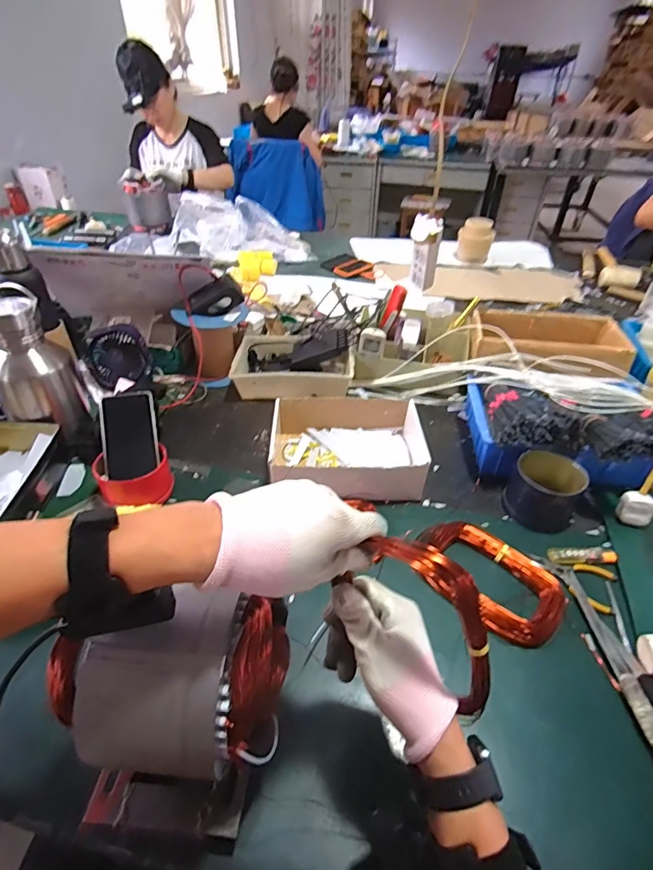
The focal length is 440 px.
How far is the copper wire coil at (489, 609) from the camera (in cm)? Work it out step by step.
Opposite edges: (420, 533), (557, 628)
Physical size across the line of sight ≈ 21.7 cm
Apparent size = √((557 - 420)² + (628 - 533)²) = 167 px
Depth = focal length × physical size / apparent size = 440 × 21.7 / 167 = 57.2 cm
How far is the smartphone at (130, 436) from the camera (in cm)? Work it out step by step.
Opposite edges: (125, 392), (134, 479)
Physical size across the line of sight ≈ 13.4 cm
Apparent size = √((134 - 125)² + (479 - 392)²) = 87 px
Depth = focal length × physical size / apparent size = 440 × 13.4 / 87 = 67.8 cm
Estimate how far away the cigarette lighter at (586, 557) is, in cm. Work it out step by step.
Opposite edges: (547, 557), (617, 555)
Physical size across the line of sight ≈ 9.8 cm
Apparent size = √((617 - 547)² + (557 - 555)²) = 70 px
Depth = focal length × physical size / apparent size = 440 × 9.8 / 70 = 61.6 cm
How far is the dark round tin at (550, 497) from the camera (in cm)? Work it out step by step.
Opposite edges: (562, 455), (525, 528)
Physical size across the line of sight ≈ 12.1 cm
Apparent size = √((562 - 525)² + (528 - 455)²) = 82 px
Depth = focal length × physical size / apparent size = 440 × 12.1 / 82 = 64.9 cm
